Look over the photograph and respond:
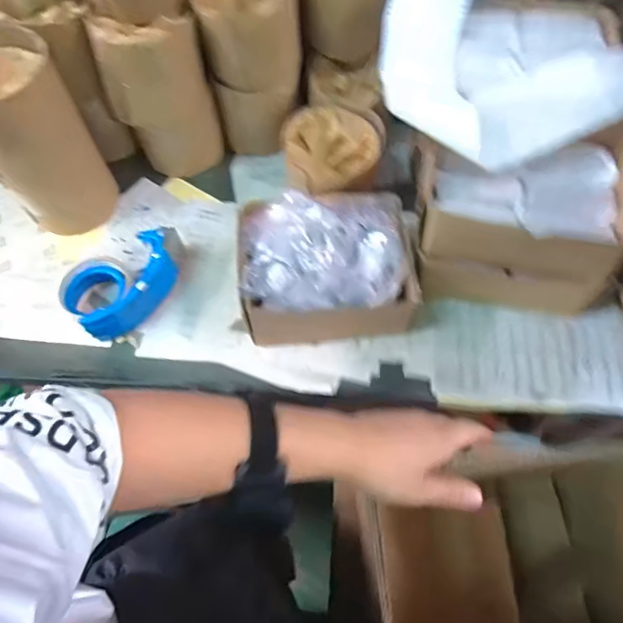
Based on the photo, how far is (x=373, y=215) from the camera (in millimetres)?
537

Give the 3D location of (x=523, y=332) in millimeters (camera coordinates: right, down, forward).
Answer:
(252, 25, 578)

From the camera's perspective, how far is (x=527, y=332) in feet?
1.894

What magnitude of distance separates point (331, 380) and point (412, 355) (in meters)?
0.100

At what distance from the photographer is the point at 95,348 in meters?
0.590

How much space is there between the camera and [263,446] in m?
0.331

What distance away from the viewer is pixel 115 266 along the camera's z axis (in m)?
0.600

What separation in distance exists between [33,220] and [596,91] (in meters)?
0.704

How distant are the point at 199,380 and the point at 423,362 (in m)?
0.260

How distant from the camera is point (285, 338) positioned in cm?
58.0

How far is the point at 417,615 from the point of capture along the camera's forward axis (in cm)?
58.1

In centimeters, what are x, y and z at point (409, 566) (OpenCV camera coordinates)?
(12.1, 31.5, 60.2)

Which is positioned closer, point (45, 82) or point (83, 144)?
point (45, 82)

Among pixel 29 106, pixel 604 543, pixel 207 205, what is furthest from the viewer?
pixel 207 205

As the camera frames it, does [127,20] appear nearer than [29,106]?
No

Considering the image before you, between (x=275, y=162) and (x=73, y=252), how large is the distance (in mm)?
303

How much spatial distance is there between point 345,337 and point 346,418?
210mm

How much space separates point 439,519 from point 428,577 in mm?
67

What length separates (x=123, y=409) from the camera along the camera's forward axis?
1.078 feet

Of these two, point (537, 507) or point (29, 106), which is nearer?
point (29, 106)

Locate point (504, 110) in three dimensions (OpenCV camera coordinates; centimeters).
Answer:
(20.1, -20.9, 50.5)

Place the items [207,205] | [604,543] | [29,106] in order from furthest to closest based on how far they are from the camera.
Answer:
[207,205]
[604,543]
[29,106]

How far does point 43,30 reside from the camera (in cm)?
50.7
